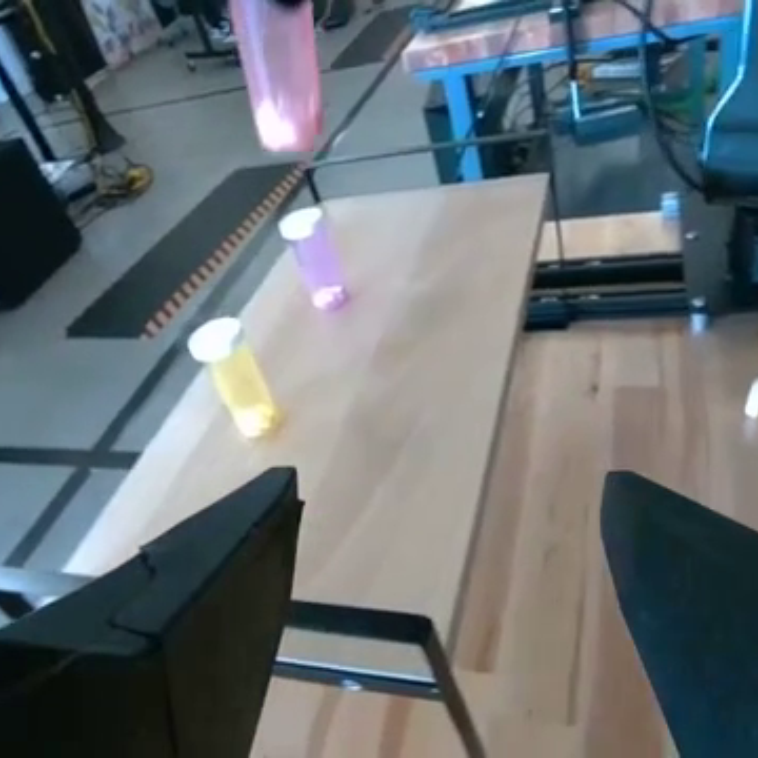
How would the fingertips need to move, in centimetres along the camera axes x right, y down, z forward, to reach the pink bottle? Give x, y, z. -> [-4.2, -9.7, 9.6]
